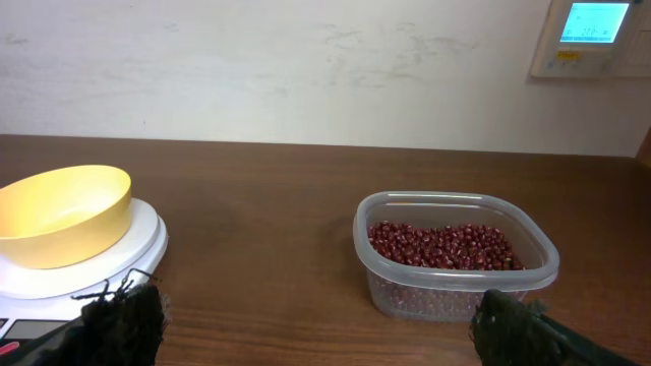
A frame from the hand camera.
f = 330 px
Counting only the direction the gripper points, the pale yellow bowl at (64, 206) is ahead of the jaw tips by 23 centimetres.
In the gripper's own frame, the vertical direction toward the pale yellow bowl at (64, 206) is down.
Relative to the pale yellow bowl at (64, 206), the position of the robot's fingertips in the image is lower.
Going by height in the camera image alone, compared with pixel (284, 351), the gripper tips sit higher.
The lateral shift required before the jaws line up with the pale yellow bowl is 27 centimetres left.
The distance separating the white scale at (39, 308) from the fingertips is 29 centimetres.
